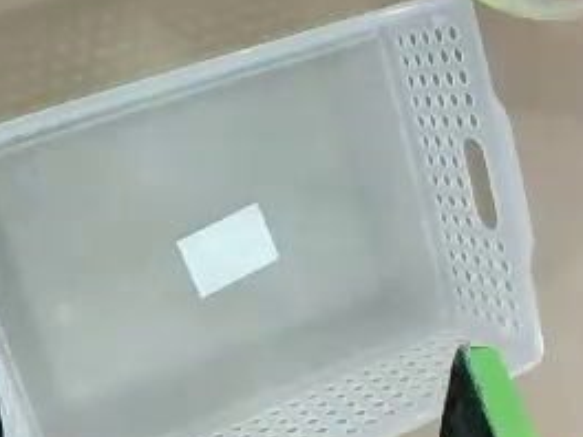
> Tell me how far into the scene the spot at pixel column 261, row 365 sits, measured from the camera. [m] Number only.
0.456
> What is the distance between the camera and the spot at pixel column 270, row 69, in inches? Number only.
17.2
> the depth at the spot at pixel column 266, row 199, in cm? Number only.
44.4
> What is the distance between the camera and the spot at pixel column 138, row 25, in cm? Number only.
40.5
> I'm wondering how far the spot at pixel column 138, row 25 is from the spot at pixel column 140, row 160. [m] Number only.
0.071
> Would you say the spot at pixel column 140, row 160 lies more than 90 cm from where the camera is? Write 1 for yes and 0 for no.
0
